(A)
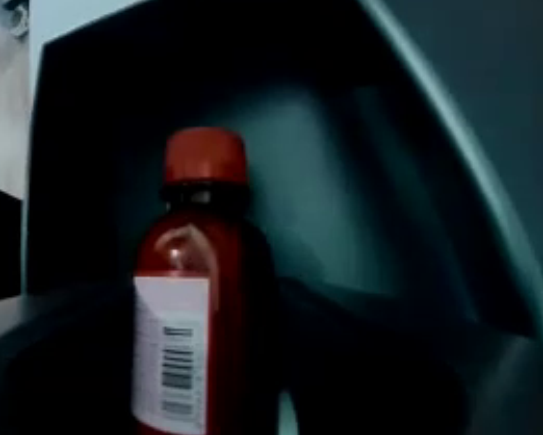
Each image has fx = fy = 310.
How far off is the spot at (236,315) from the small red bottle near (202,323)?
1.0 cm

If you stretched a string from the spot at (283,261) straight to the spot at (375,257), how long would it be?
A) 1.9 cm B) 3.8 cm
B)

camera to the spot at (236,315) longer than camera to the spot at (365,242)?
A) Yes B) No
B)

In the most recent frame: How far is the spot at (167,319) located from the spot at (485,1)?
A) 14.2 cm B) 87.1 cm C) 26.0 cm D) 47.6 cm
A)

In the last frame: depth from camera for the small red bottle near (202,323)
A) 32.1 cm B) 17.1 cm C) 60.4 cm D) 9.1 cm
D)

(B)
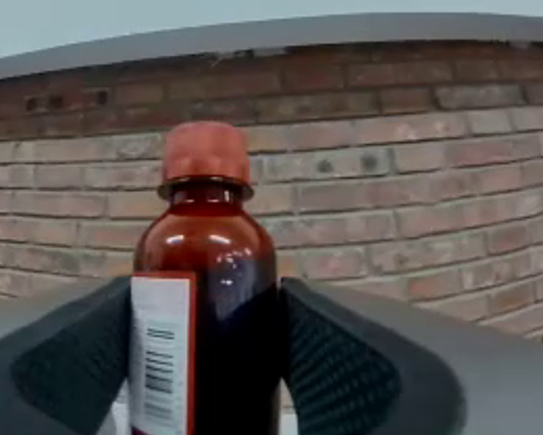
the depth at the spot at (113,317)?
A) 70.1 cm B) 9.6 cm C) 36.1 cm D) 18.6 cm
B)

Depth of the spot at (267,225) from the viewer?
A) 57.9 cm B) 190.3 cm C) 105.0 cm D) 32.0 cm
A)

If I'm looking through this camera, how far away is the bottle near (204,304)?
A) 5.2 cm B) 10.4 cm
B)

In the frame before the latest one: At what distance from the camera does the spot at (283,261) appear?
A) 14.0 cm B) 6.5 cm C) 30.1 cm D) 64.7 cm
A)

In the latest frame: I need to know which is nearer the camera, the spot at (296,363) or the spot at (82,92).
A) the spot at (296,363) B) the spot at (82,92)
A)

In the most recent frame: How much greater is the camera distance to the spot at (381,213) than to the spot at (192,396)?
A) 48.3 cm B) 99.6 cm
A)

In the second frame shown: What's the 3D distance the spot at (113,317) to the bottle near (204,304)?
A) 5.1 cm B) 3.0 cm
B)

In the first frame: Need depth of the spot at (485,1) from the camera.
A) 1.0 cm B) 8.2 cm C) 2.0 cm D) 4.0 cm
B)

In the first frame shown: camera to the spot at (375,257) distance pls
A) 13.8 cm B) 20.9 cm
A)

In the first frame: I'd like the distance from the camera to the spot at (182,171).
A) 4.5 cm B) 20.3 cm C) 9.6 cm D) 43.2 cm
C)

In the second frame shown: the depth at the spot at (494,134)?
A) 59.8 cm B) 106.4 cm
A)

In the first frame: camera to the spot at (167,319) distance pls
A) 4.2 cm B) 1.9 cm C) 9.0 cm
C)

